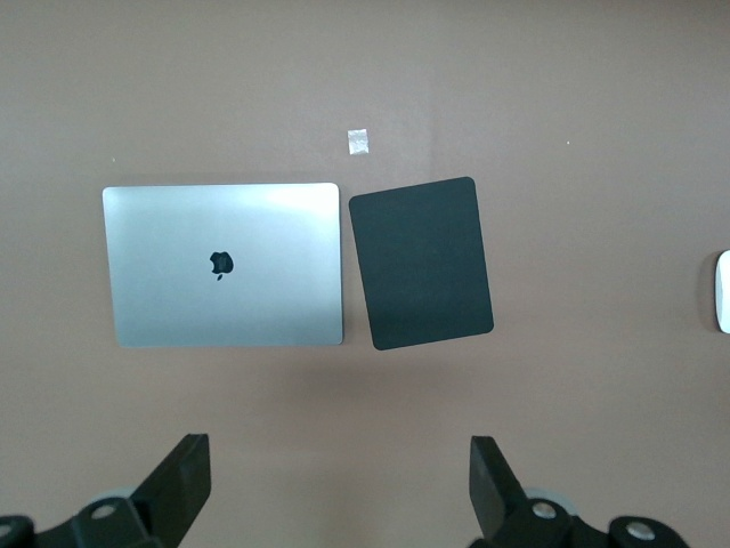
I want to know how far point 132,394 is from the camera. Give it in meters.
0.612 m.

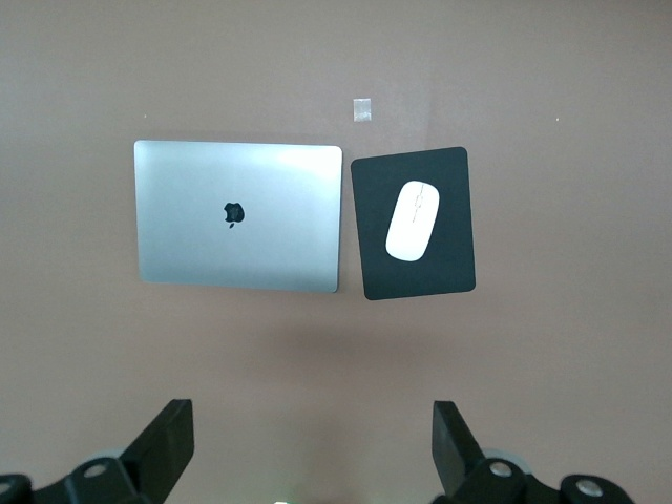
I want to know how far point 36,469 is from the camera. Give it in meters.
0.707 m.

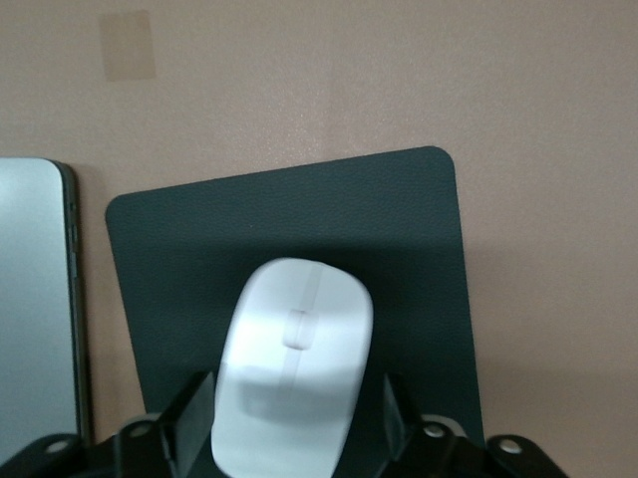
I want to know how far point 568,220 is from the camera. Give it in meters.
0.173 m.

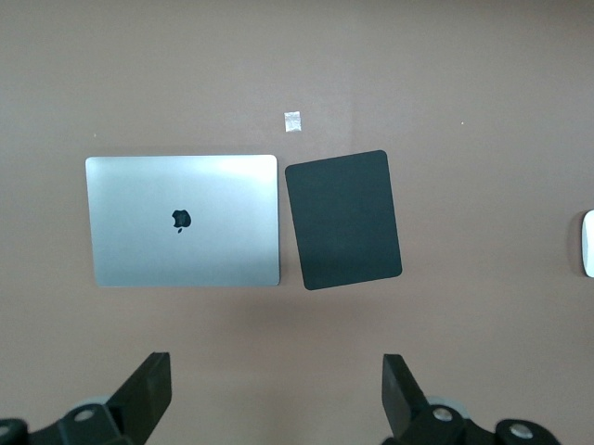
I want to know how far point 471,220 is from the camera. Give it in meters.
0.579 m.

